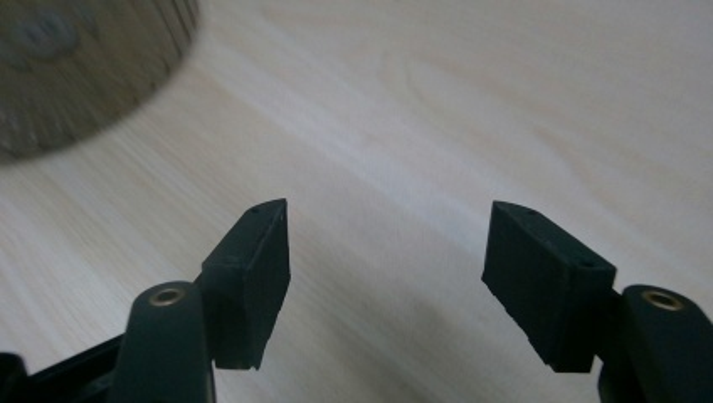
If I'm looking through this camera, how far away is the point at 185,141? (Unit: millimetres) That's 163 millimetres.
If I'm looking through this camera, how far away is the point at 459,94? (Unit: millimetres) That's 175 millimetres.
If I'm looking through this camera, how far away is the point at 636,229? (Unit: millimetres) That's 142 millimetres.
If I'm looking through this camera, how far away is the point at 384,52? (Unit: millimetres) That's 189 millimetres.
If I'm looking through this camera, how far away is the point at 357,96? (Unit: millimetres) That's 175 millimetres.
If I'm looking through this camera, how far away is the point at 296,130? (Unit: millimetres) That's 166 millimetres.
